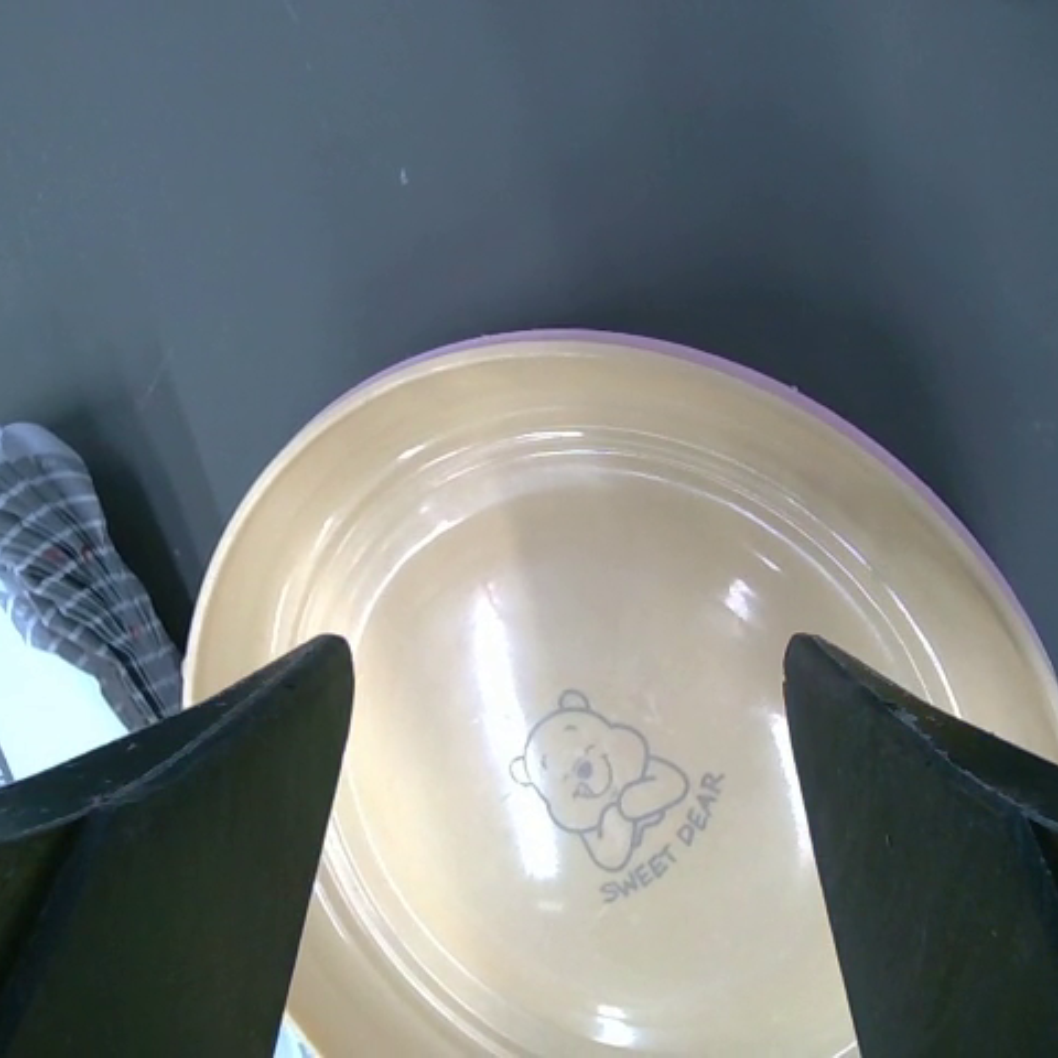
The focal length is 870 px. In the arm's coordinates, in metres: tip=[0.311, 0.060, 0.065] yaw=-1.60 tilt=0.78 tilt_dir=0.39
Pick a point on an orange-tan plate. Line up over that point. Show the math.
Orange-tan plate: pixel (567, 538)
Where the gripper would land: (636, 602)
Offset right in the picture ≈ -0.014 m
Offset up in the picture ≈ 0.013 m
Picture right, in the arm's axes = (cos(yaw), sin(yaw)) = (cos(-1.60), sin(-1.60)) = (-0.029, -1.000)
Picture up, in the arm's axes = (-sin(yaw), cos(yaw)) = (1.000, -0.029)
Move = offset right · picture right + offset up · picture up = -0.014 · (-0.029, -1.000) + 0.013 · (1.000, -0.029) = (0.013, 0.014) m
Target = tip + move = (0.311, 0.060) + (0.013, 0.014) = (0.324, 0.074) m
Distance to move = √(0.013² + 0.014²) = 0.019 m
Already lined up (within 0.02 m)? 0.019 < 0.02, so yes
